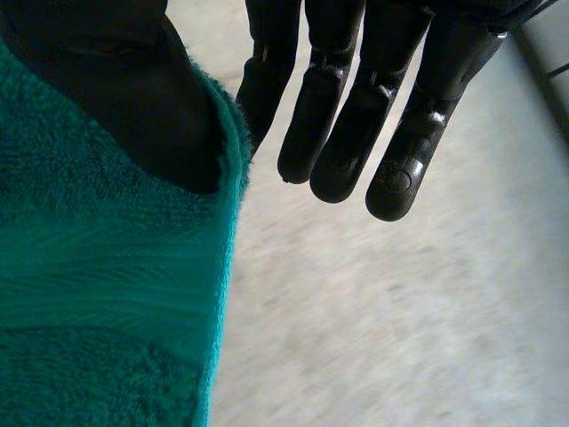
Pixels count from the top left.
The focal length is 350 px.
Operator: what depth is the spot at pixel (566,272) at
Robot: Approximately 0.981 m
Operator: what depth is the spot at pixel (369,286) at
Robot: Approximately 0.641 m
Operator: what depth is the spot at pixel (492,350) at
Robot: Approximately 0.762 m
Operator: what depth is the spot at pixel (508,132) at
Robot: Approximately 1.020 m
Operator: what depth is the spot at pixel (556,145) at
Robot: Approximately 1.151 m
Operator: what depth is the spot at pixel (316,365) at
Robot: Approximately 0.550 m
